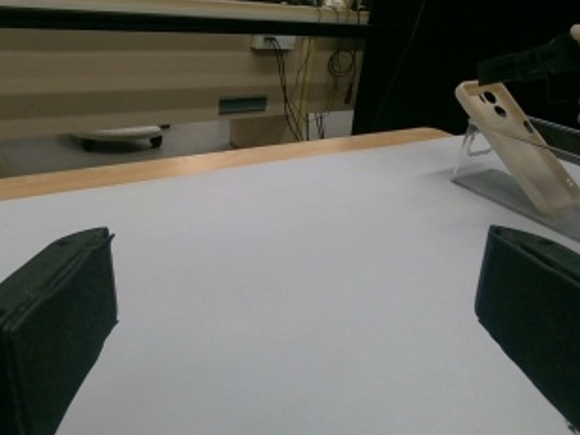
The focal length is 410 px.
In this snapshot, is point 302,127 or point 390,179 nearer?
point 390,179

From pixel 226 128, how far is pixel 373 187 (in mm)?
2116

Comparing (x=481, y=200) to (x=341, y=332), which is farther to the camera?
(x=481, y=200)

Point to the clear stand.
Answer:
(466,149)

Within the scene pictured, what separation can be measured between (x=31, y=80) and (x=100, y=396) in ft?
4.239

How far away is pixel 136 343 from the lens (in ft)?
0.725

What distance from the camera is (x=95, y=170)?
45.6 cm

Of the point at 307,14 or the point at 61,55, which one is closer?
the point at 61,55

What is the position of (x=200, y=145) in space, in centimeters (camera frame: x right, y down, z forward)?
(-48.6, -38.7, 217.8)

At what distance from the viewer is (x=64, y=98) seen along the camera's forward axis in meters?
1.239

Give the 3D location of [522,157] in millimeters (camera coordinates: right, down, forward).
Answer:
(235, -61, 437)

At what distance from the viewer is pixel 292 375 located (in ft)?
0.718

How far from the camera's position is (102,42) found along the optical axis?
47.87 inches

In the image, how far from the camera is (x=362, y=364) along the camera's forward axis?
0.764 feet

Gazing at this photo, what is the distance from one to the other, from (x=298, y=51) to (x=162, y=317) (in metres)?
1.548

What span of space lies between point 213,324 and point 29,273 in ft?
0.601

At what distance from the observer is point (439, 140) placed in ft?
2.115

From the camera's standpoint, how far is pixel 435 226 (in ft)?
1.280

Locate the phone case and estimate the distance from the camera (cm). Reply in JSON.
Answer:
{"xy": [520, 149], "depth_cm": 44.1}
